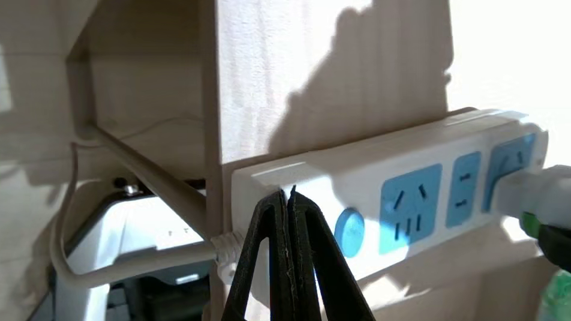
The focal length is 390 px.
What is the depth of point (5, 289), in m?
0.85
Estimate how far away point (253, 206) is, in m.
0.14
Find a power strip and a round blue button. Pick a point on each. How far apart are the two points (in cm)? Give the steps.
Power strip: pixel (401, 185), depth ≈ 15.6 cm
Round blue button: pixel (350, 223), depth ≈ 14.6 cm
Gap in the image plane ≈ 2.8 cm
Depth gap = 15.6 - 14.6 = 1.0 cm
Straight-line distance = sqrt(gap in the image plane^2 + depth gap^2) = sqrt(2.8^2 + 1.0^2) = 3.0 cm
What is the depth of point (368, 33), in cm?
16.8
